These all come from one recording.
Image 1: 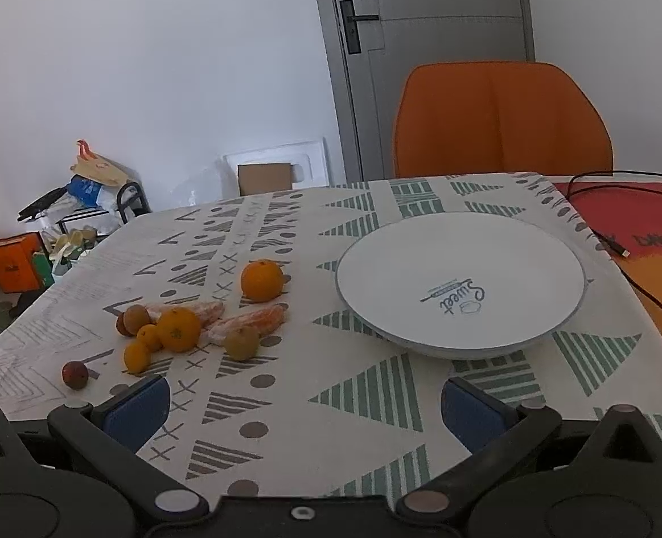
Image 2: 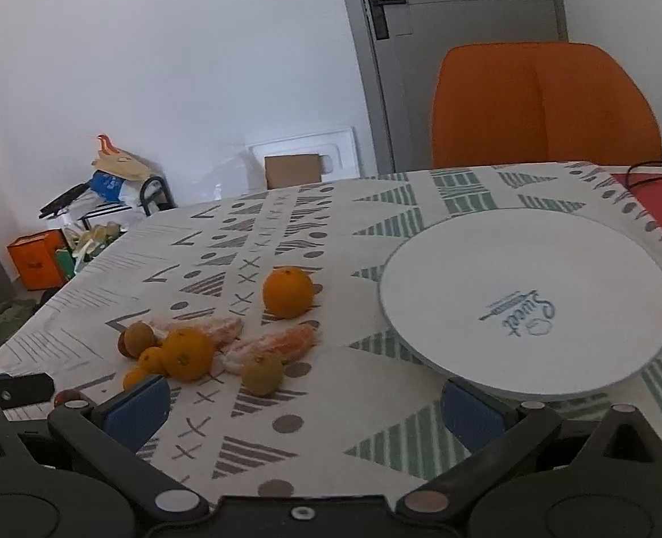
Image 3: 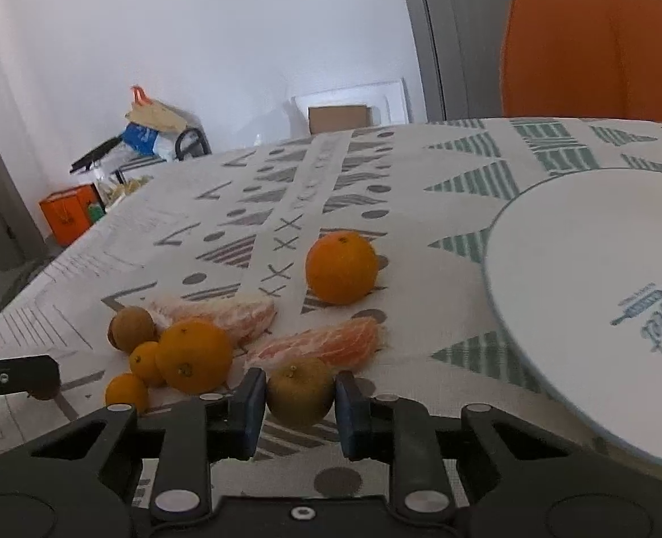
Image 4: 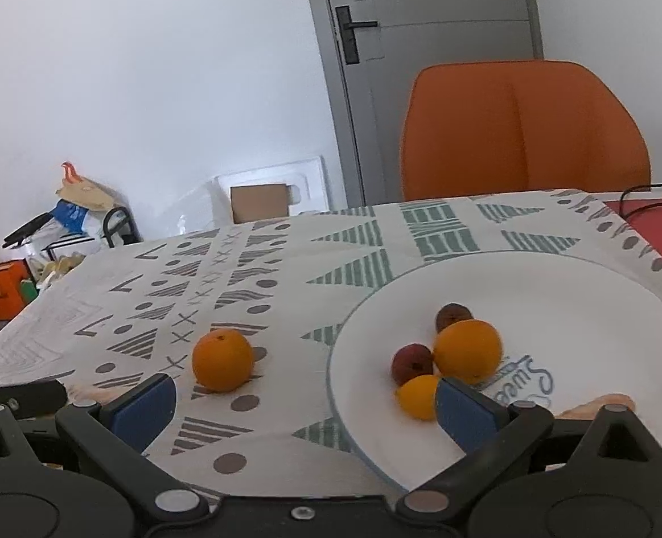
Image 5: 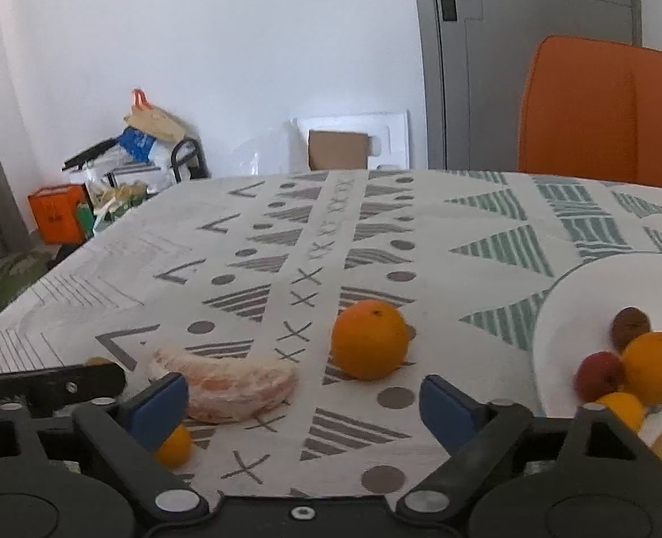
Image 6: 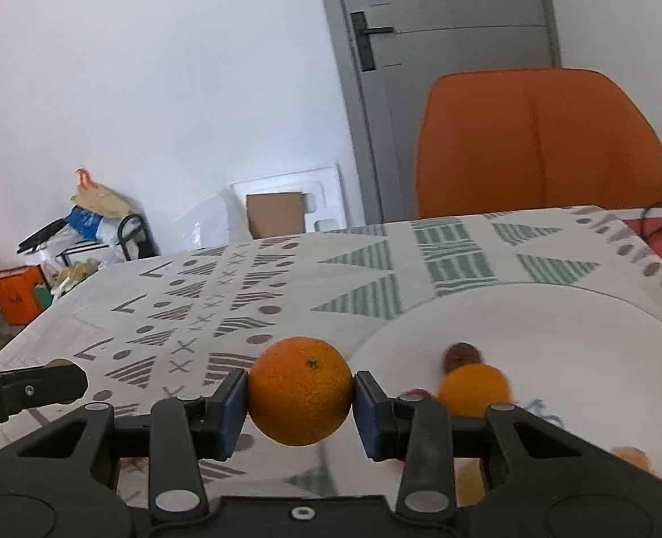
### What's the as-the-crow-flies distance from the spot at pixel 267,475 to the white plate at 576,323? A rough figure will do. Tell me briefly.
Looks like 8 in.

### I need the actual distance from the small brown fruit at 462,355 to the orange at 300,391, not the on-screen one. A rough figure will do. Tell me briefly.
Looks like 6 in.

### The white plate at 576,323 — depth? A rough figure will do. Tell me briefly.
Maybe 9 in.

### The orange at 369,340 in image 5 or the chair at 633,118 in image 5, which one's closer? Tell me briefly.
The orange.

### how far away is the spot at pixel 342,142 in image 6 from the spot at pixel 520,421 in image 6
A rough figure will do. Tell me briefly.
The distance is about 65 in.

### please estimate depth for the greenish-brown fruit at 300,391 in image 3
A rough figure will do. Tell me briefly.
Close to 5 in.

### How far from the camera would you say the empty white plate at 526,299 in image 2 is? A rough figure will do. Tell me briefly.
I'd say 12 in.

